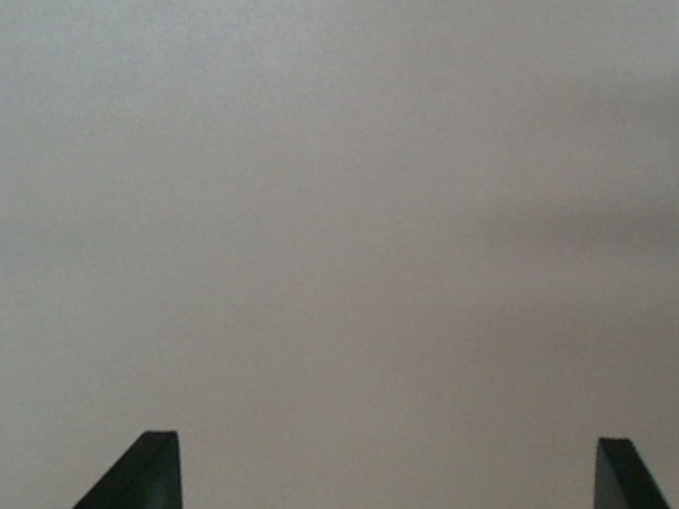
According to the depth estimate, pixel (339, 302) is 0.616 metres from the camera.
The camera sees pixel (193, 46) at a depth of 0.567 metres.
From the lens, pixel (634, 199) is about 0.555 metres away.
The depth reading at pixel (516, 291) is 0.593 metres.
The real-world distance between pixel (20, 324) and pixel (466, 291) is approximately 0.390 metres.
